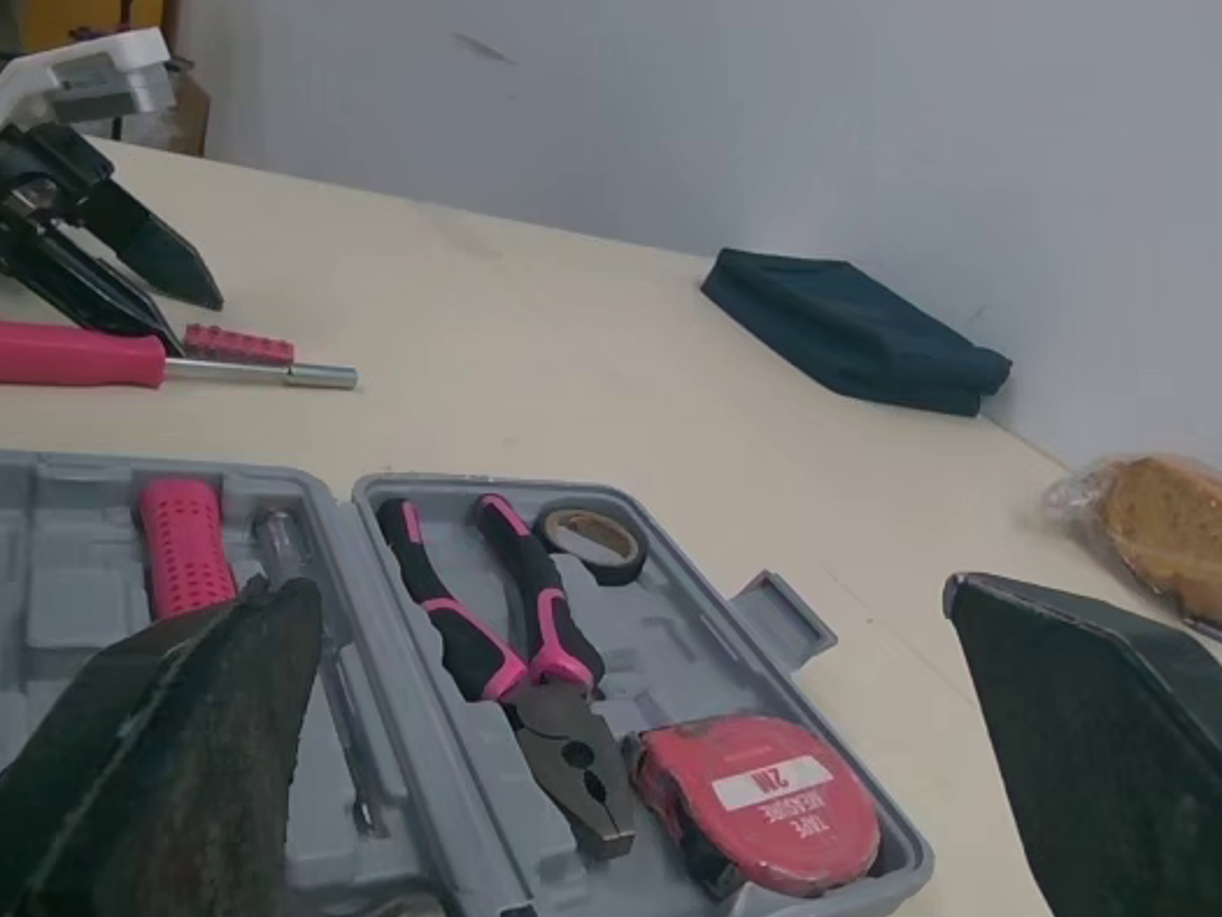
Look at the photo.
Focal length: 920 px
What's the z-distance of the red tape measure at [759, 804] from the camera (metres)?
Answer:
The distance between the lens and the red tape measure at [759, 804] is 0.240 m.
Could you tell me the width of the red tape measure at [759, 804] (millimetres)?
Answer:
The breadth of the red tape measure at [759, 804] is about 62 mm.
